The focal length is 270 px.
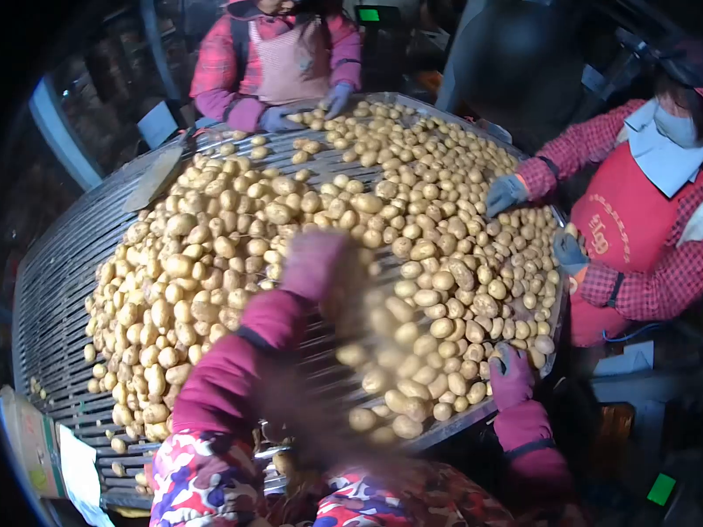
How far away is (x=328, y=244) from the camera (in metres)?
0.47

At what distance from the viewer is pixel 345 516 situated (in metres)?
0.14

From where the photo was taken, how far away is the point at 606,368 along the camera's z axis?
931 mm

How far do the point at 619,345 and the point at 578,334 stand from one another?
119.7cm

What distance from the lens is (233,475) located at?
169mm

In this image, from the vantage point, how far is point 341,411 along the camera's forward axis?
449 millimetres

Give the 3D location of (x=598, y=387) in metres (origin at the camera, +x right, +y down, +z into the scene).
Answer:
(0.938, 0.460, 0.629)

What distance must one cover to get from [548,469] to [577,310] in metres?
0.53

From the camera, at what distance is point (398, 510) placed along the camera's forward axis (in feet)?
0.48

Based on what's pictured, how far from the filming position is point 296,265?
0.47 m

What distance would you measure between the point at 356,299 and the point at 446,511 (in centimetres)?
40.8

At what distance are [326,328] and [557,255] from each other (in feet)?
1.82

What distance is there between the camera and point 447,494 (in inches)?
7.73

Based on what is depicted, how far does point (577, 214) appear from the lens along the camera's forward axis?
1.907 ft

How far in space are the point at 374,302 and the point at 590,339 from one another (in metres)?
0.73

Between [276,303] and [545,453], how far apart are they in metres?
0.47

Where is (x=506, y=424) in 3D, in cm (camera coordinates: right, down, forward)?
(26.2, 27.8, 35.1)

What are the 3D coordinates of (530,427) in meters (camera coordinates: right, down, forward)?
(0.289, 0.269, 0.313)
